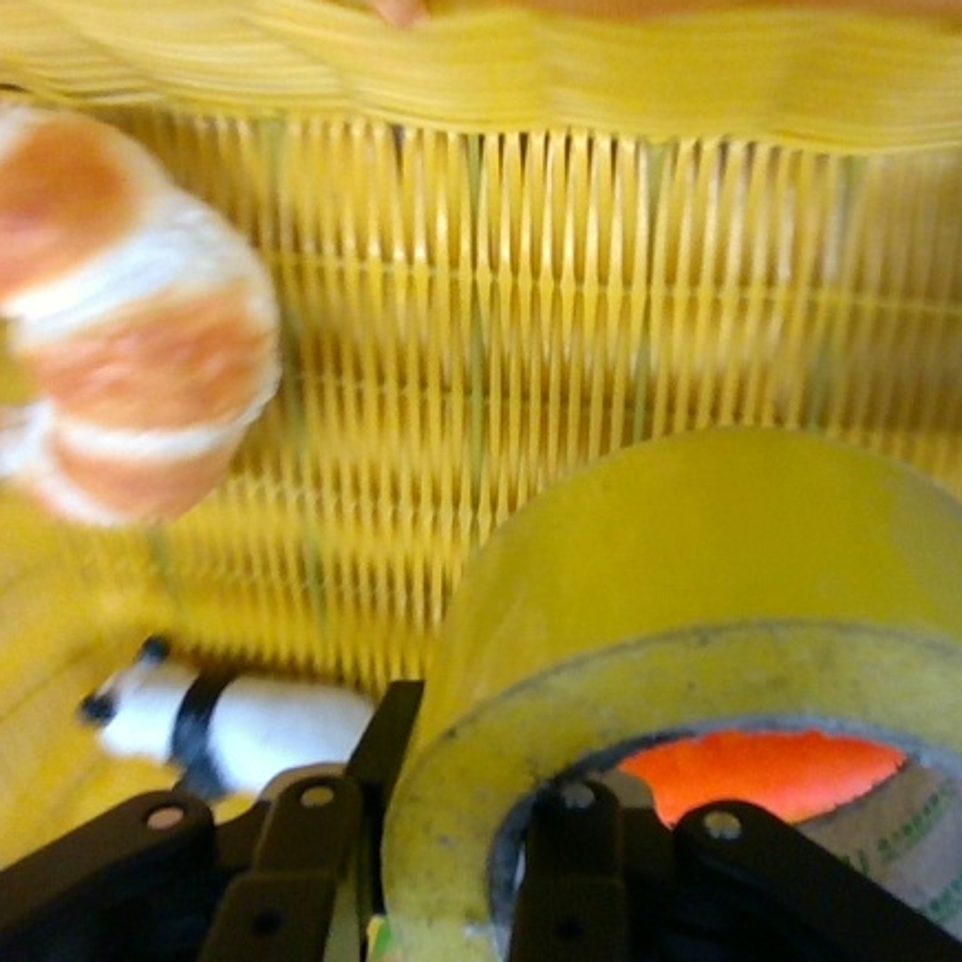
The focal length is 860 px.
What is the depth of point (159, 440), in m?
0.184
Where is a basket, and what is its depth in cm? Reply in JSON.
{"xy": [585, 188], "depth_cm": 19.5}
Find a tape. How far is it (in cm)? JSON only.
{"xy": [731, 576], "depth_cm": 9.4}
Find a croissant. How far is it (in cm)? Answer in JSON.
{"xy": [133, 298], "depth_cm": 16.9}
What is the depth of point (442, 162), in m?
0.196
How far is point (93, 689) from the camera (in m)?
0.280
